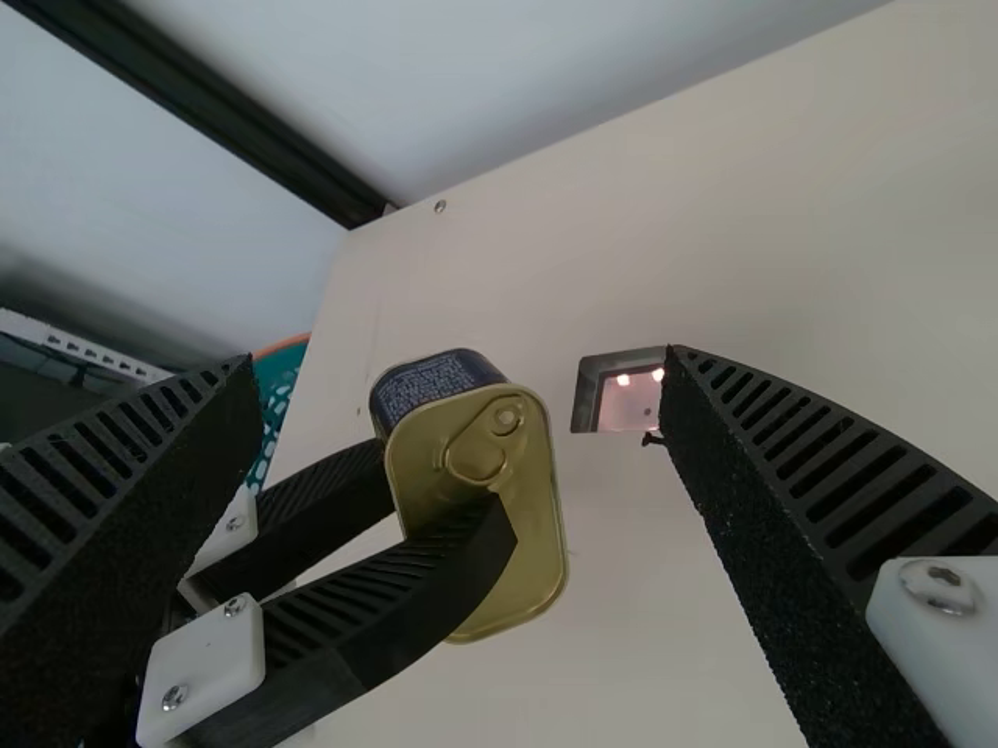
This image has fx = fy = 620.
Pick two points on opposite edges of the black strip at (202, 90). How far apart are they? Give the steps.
Actual size ≈ 5.2 cm
Endpoints: (184, 119), (214, 74)
Apparent size = √((214 - 184)² + (119 - 74)²) = 54 px
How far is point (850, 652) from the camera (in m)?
0.063
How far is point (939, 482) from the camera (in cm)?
7.3
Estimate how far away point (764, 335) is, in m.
0.320
